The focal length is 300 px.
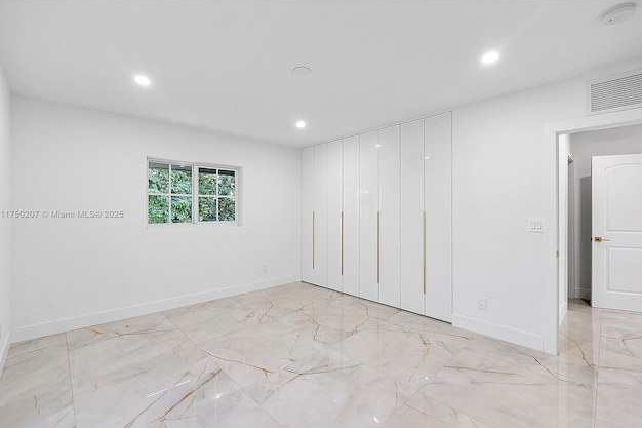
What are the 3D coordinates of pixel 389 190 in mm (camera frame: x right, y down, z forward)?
(927, -320, 4094)

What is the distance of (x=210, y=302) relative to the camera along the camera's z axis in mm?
4261

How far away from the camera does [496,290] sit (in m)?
3.07

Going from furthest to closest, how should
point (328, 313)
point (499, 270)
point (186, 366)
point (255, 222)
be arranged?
point (255, 222) → point (328, 313) → point (499, 270) → point (186, 366)

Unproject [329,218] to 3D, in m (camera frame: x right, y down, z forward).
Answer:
(0.14, 0.07, 4.98)

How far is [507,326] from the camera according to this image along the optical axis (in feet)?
9.83

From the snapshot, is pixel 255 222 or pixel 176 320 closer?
pixel 176 320

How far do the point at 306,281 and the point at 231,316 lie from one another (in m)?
1.94

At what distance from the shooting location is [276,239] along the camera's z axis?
5.20 m

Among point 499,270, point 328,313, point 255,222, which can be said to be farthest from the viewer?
point 255,222

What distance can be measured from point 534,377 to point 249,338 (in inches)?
98.6

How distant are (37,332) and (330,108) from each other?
388 cm

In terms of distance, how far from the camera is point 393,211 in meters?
4.04

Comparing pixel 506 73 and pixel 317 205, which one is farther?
pixel 317 205

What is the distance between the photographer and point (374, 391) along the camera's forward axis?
2151 millimetres

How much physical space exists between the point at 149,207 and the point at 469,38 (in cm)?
398

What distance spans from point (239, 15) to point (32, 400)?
9.52ft

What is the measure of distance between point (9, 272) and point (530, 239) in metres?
5.02

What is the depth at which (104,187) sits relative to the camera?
3492mm

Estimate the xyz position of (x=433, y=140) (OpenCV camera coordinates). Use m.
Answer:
(1.35, -0.89, 3.62)

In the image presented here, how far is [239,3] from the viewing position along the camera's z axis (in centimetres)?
171

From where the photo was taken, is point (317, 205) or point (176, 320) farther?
point (317, 205)

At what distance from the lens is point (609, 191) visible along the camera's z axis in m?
3.99
